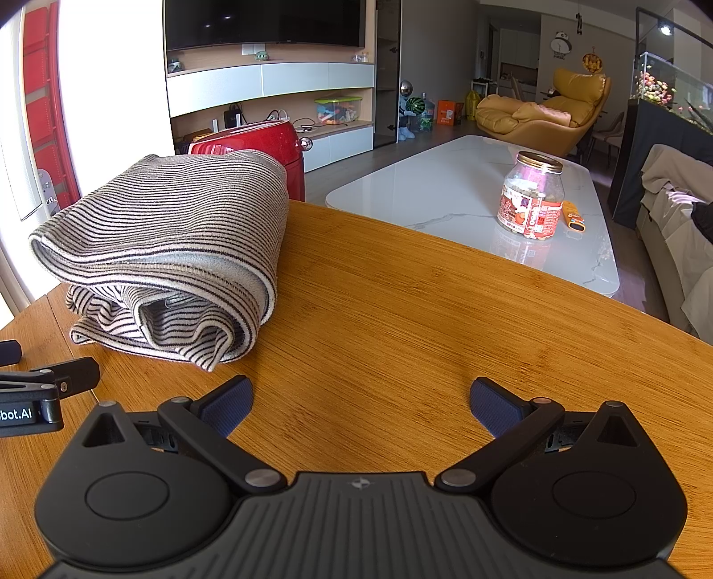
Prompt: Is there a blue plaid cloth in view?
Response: No.

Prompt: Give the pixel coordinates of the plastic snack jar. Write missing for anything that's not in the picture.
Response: [533, 201]

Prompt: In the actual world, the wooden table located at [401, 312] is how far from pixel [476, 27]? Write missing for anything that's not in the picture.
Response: The distance is about 6380 millimetres.

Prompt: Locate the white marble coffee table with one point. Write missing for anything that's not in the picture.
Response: [446, 196]

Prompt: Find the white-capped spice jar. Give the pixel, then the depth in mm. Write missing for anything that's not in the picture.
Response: missing

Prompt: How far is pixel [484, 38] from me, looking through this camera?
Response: It's about 4346 millimetres away.

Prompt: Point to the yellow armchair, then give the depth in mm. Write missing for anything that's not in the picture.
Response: [544, 116], 1627 millimetres

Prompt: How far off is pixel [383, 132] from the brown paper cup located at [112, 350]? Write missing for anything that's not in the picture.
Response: missing

